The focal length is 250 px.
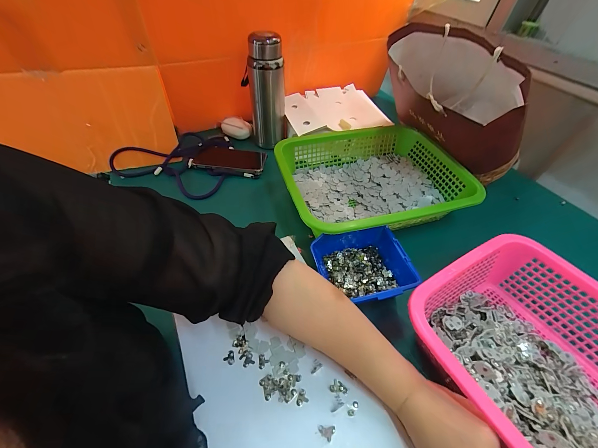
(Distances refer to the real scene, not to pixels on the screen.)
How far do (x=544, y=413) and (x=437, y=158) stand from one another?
0.437 metres

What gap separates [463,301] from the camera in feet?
1.307

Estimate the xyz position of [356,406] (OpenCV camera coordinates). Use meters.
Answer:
(0.067, 0.212, 0.294)

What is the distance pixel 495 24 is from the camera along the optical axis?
1.830 feet

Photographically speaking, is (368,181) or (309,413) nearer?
(309,413)

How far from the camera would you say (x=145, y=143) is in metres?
0.567

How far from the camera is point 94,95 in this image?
0.503 meters

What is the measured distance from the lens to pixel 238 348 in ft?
1.068

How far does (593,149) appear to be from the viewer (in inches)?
20.47

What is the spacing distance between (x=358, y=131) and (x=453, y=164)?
20.7 cm

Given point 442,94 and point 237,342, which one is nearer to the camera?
point 237,342

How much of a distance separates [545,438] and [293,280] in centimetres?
29.9

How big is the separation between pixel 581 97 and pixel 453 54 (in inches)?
10.75

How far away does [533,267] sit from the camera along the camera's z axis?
38.2 cm

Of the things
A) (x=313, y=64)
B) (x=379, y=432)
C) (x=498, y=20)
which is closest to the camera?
(x=379, y=432)

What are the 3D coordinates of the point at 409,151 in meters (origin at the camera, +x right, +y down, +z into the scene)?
(0.261, -0.171, 0.595)

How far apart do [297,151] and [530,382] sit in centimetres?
50.5

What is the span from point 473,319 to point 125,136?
2.400 ft

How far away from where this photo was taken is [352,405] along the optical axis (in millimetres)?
294

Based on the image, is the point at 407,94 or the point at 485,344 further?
the point at 407,94

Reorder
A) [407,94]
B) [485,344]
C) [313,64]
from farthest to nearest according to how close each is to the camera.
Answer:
[313,64], [407,94], [485,344]

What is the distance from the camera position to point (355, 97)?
735 millimetres

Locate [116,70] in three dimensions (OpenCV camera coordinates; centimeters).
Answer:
(-35.7, -30.1, 49.7)
